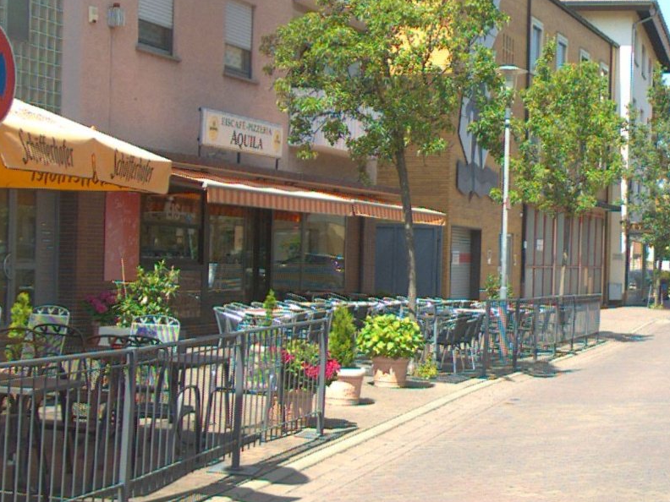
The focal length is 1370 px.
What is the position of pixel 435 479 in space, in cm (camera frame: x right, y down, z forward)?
(76, 165, 1029)

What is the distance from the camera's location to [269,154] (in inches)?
997

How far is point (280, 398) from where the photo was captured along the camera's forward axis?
12.8m

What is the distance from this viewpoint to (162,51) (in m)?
23.5

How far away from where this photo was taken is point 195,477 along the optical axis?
10.1m

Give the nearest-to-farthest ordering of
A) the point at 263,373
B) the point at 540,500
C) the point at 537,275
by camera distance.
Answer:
the point at 540,500
the point at 263,373
the point at 537,275

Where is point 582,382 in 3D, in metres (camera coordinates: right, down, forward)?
(3.34, 1.69, 18.20)

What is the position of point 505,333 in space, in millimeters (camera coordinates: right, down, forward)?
(2795, 1298, 22282)

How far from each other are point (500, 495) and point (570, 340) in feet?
54.8

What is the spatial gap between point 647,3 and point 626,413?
41915 mm

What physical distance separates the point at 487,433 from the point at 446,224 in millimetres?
23786

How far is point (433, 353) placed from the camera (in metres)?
18.1

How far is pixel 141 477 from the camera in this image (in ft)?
28.3

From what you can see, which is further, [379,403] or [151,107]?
[151,107]

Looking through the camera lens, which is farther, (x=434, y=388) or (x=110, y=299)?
(x=110, y=299)

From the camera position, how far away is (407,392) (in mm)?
16017

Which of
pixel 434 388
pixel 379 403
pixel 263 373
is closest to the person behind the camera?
pixel 263 373

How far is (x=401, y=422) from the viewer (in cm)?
1344

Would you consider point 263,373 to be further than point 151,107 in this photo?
No

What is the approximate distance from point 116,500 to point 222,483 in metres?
1.08

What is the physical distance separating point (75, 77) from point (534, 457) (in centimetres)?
1215

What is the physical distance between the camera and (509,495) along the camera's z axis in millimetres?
9445

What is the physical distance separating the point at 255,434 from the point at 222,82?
15.0m
